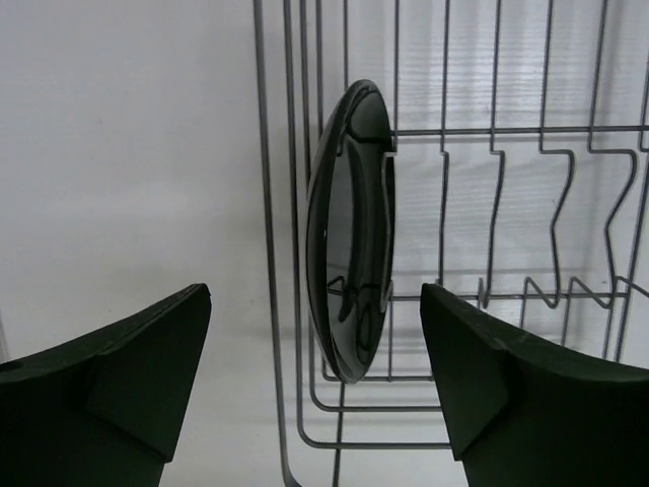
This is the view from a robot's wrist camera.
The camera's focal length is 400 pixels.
Compare the surface at <128, 329> with the surface at <223, 326>: which one is closer to the camera? Answer: surface at <128, 329>
Is the surface at <537, 244> farther from the camera than the surface at <363, 364>, or is it the other way around? Answer: surface at <537, 244>
Tell me how far into the scene the surface at <178, 260> sits, measured from the camera. [centimeters] Number only. Answer: 29.0
Quick one: depth of the surface at <263, 172> (centimeters)? Number only. Answer: 27.5
Find the distance between the surface at <82, 433> and the camera. [centimeters] Number only. Answer: 7.0
